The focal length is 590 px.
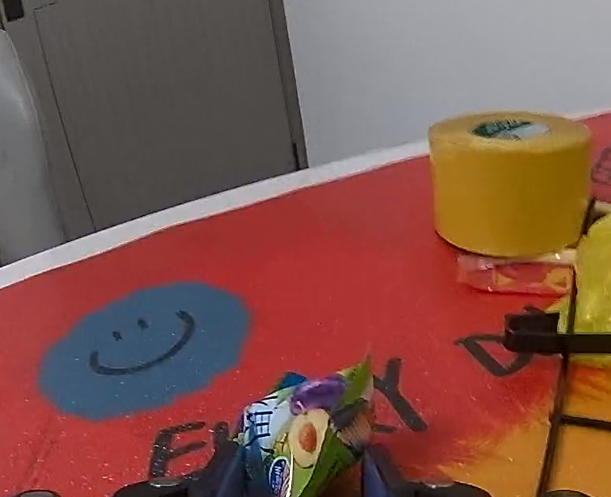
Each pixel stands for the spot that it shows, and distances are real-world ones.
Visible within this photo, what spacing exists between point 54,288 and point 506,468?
0.248 meters

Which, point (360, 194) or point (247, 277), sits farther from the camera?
point (360, 194)

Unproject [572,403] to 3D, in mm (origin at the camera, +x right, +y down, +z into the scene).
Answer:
(88, 49, 175)

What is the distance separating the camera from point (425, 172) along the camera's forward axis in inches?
14.35

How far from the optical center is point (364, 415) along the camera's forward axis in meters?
0.139

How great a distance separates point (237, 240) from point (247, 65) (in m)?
1.532

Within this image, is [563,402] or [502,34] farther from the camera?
[502,34]

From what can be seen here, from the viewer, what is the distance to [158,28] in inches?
63.22

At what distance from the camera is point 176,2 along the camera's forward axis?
62.66 inches

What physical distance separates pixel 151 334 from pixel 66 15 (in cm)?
155.0

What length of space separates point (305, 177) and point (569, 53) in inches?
20.64

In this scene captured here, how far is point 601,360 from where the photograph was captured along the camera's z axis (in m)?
0.185

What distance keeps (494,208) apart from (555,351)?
81mm

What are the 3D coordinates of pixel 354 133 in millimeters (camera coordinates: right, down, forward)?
(126, -297, 1503)

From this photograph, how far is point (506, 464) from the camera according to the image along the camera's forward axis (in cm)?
16.0

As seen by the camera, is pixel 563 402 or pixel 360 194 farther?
pixel 360 194

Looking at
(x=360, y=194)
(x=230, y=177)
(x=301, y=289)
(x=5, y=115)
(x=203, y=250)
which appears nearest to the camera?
(x=301, y=289)

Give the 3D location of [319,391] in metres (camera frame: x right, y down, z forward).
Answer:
(0.003, 0.034, 0.138)

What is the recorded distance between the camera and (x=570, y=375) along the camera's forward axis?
0.186 m

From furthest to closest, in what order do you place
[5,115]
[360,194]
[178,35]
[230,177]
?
[230,177], [178,35], [5,115], [360,194]

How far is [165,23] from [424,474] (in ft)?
5.491

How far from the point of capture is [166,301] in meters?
0.271

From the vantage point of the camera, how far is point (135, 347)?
0.242 m
